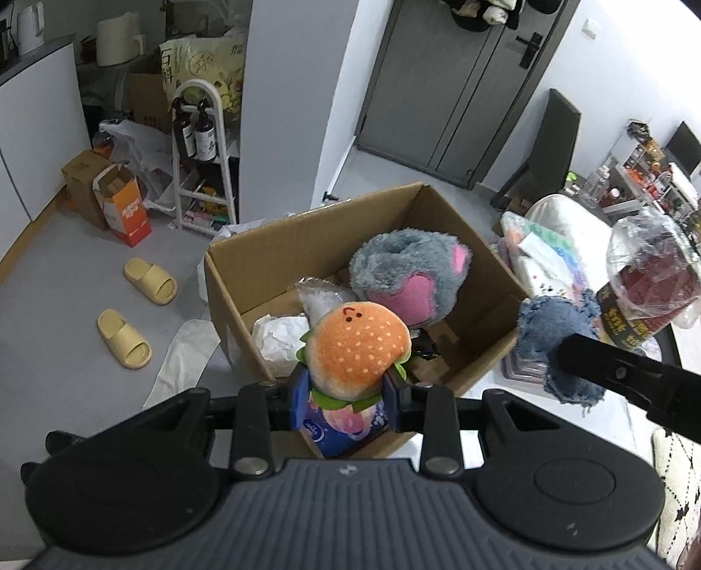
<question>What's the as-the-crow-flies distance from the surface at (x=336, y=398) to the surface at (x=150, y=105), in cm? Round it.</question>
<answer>Looks like 149 centimetres.</answer>
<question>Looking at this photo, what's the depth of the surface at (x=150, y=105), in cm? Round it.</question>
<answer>Maybe 103 centimetres.</answer>
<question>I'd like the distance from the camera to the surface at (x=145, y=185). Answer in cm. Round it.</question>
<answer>It's about 101 centimetres away.</answer>
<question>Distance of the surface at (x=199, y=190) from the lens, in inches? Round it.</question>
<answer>It's about 40 inches away.</answer>
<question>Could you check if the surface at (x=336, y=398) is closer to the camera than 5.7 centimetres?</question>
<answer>No.</answer>
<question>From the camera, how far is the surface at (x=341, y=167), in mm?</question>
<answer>I'd say 1451 millimetres.</answer>
